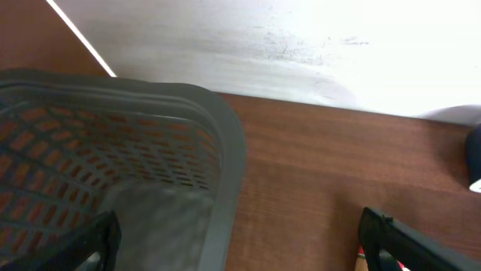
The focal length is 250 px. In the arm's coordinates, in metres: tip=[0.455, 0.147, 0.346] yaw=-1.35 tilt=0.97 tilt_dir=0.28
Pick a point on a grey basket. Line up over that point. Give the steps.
Grey basket: at (225, 150)
Where the gripper would land: (257, 261)
Gap right in the picture ~ -0.018 m
Gap up in the picture ~ 0.067 m
Picture right, in the arm's axes = (cos(yaw), sin(yaw)) = (cos(-1.35), sin(-1.35)) = (0.219, -0.976)
Picture up, in the arm's axes = (-sin(yaw), cos(yaw)) = (0.976, 0.219)
Move = gap right * picture right + gap up * picture up = -0.018 * (0.219, -0.976) + 0.067 * (0.976, 0.219) = (0.061, 0.032) m
New position = tip + move = (0.455, 0.147) + (0.061, 0.032) = (0.516, 0.179) m
Length of the move = sqrt(0.061**2 + 0.032**2) = 0.069 m
Lined up before the move (within 0.02 m)? 0.069 >= 0.02, so no
